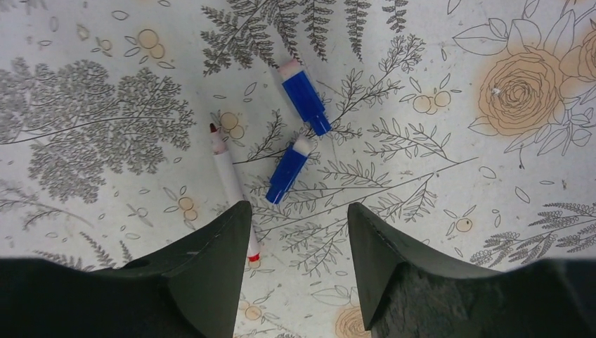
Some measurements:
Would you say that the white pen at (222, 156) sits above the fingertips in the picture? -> Yes.
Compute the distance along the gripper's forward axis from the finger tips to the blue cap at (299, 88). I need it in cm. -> 5 cm.
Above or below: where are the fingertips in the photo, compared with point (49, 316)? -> In the photo, the fingertips are above point (49, 316).
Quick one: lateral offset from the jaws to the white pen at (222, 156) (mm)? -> Maybe 43 mm to the left.
